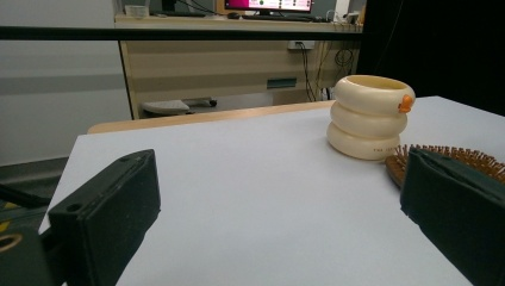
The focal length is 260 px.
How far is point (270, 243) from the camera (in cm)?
21.8
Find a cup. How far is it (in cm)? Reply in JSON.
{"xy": [368, 117], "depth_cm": 32.7}
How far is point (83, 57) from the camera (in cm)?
117.8
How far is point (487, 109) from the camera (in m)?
1.196
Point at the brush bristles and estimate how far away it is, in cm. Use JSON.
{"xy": [478, 161], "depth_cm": 31.1}
